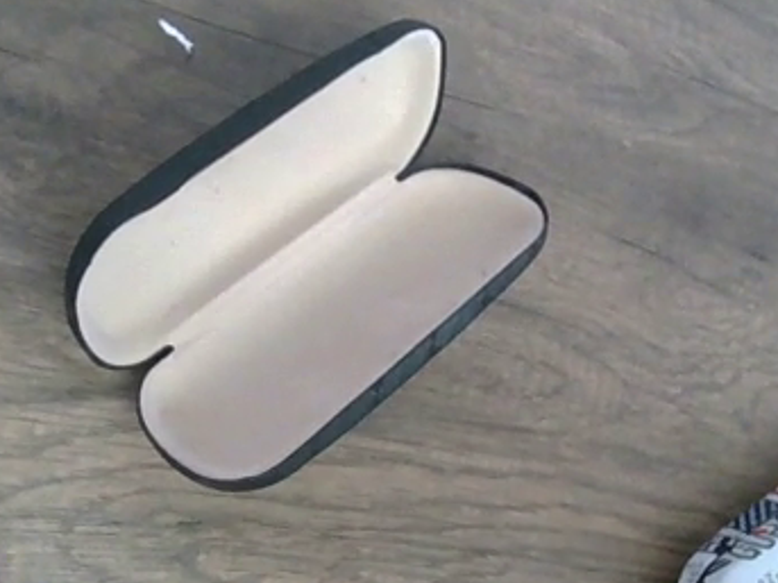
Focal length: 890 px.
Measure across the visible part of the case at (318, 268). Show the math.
Actual span ~ 9.4 cm
Opposite edges: (216, 127), (401, 383)
Span in pixels = sqrt((401 - 216)**2 + (383 - 127)**2) = 316 px
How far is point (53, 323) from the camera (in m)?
0.28
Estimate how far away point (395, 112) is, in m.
0.32
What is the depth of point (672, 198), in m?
0.40
